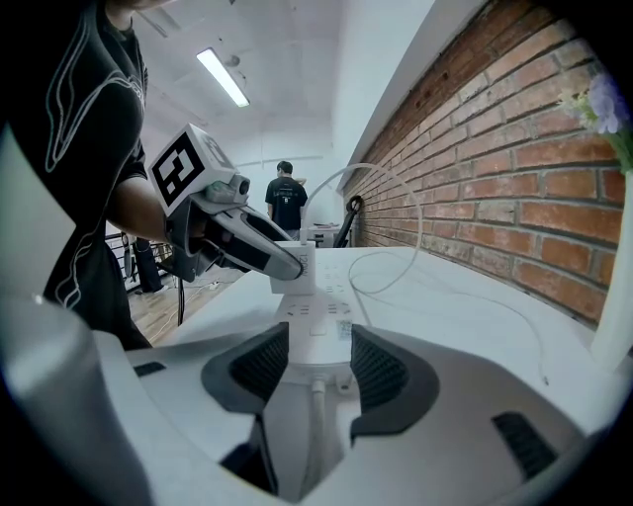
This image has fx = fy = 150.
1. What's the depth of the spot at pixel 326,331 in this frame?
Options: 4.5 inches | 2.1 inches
4.5 inches
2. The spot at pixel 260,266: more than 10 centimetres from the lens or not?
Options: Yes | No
Yes
